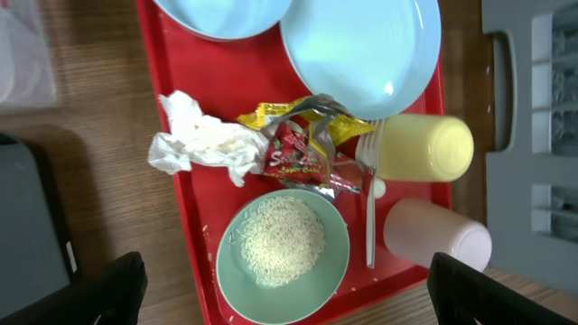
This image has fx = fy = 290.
Q: In this gripper-camera view, which is closer to the fingertips: the white tissue or the red tray @ (236, 75)?
A. the white tissue
B. the red tray
A: A.
Q: From the camera's view, to reach the white tissue, which way must the yellow wrapper travel horizontally?
A. right
B. left
A: B.
Q: Which vertical direction in the frame gets the light blue bowl @ (362, 43) over to the yellow wrapper?
A. up
B. down
A: B.
Q: Against the white tissue, is the light blue bowl @ (362, 43) positioned right or left in this shot?
A. left
B. right
A: B.
Q: Moving 600 millimetres along the pointing direction, do the gripper's fingertips overshoot the light blue bowl @ (362, 43)?
A. Yes
B. No
A: A.
Q: Would the fingertips overshoot the level of the yellow wrapper were the gripper moved 310 millimetres forward along its axis?
A. Yes
B. No
A: A.
